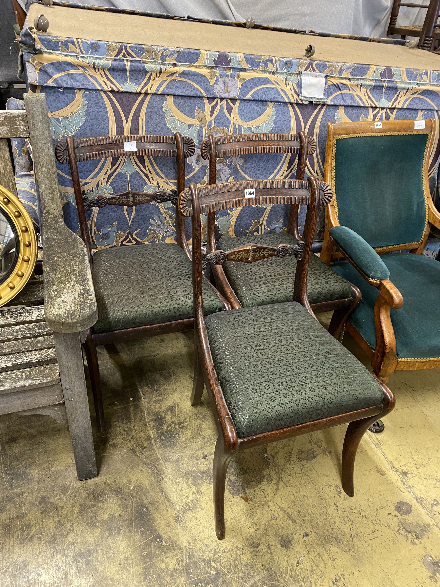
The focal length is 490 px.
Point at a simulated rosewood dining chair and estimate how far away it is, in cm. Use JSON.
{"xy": [272, 344], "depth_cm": 133.6}
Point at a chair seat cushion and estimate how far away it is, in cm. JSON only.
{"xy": [284, 369], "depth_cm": 126.7}
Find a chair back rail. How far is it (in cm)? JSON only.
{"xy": [260, 197], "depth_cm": 138.0}
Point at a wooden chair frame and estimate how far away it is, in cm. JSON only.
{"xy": [202, 344], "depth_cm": 140.1}
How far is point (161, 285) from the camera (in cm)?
156.5
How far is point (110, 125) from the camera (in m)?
1.702
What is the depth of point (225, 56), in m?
1.712
